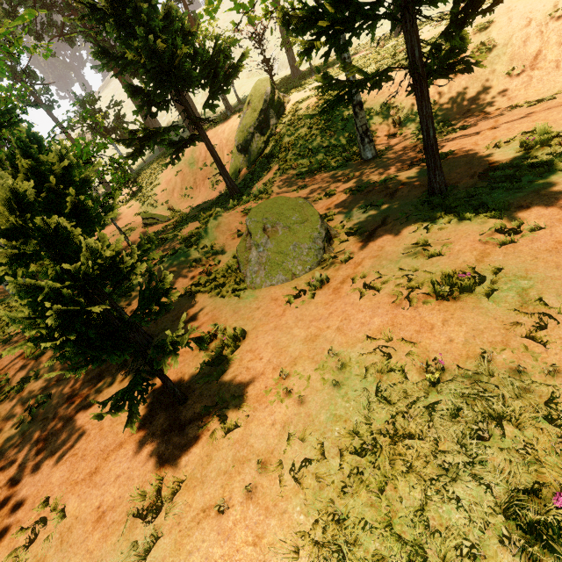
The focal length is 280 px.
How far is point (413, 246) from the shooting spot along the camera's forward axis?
5.67m

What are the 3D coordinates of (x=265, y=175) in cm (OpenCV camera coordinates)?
(-90, -621, 1650)

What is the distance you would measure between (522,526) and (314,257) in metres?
5.26

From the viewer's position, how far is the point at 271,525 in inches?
106

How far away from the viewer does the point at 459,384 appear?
3.02m

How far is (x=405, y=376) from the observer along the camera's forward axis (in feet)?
11.1

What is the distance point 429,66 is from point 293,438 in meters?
8.45

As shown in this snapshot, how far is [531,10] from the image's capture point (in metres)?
11.6

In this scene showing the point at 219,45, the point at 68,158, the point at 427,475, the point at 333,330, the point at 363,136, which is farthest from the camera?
the point at 219,45

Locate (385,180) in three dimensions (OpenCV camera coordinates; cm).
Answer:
(336, -322, 900)

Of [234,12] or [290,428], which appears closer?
[290,428]

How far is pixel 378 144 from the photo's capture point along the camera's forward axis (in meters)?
13.0

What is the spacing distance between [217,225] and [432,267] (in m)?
7.66

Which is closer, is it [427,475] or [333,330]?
[427,475]

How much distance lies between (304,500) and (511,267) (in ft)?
13.7

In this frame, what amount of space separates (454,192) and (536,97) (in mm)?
7874

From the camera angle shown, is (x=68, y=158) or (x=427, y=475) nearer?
(x=427, y=475)

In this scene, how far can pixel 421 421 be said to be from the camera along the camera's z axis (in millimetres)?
2928

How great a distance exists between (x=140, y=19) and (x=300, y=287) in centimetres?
1419

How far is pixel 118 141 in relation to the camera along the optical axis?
14203 millimetres

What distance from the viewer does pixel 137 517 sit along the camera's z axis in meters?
3.29

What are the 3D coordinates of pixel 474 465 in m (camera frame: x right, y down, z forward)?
(1.70, 1.62, 2.47)

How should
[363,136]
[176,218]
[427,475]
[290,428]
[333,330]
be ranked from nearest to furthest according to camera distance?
[427,475] → [290,428] → [333,330] → [363,136] → [176,218]
